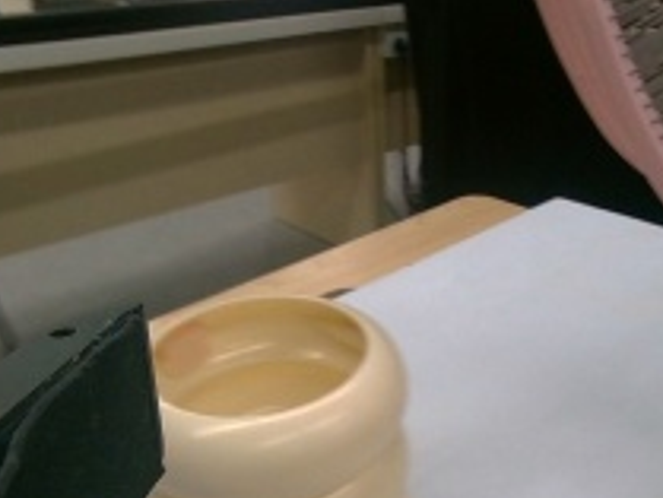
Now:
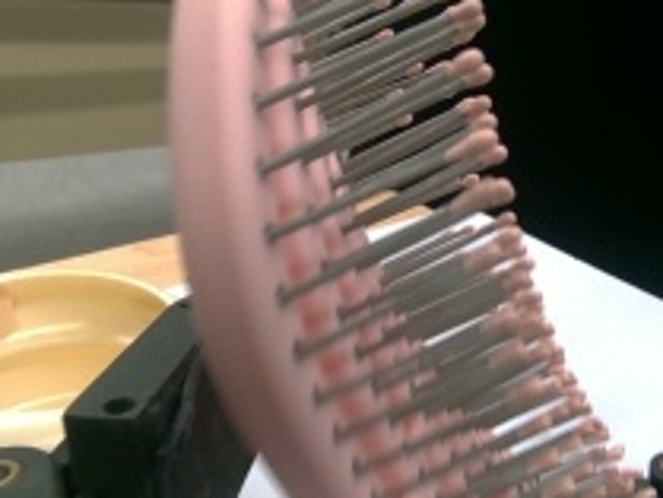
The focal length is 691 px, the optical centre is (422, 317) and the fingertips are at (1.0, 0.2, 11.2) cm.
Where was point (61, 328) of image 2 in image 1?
[249, 350]
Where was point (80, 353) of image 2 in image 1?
[273, 369]
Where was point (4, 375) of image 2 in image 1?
[212, 395]
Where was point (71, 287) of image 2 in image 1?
[252, 311]
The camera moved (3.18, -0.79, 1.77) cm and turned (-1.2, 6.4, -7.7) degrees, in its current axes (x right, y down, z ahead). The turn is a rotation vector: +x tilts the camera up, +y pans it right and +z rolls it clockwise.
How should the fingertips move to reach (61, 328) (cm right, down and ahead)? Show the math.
Same point in image 1: (249, 350)
Lens distortion: small
With the camera's turn undone = (249, 350) rotated by (1.2, -6.4, 7.7) degrees = (163, 307)
Shift in x = 163 - 61 = 102 px
Pixels from centre = 163 - 422 = -259 px
Depth = (focal length * move right - pixels from centre * move ahead) / shift = (691 * 3.18 - (-259) * 1.77) / 102 = (2197.38 - (-458.43)) / 102 = 2655.81 / 102 = 26.0 cm
Right of the camera = (x - centre x) * depth / focal length = (61 - 422) * 26.0 / 691 = -13.6 cm
Down from the camera = (y - centre y) * depth / focal length = (328 - 317) * 26.0 / 691 = 0.4 cm
Offset = (right, down, depth) - fingertips = (-13.6, 0.4, 26.0) - (1.0, 0.2, 11.2) = (-14.6, 0.2, 14.8) cm
If I closed now, would that point be between the fingertips? no
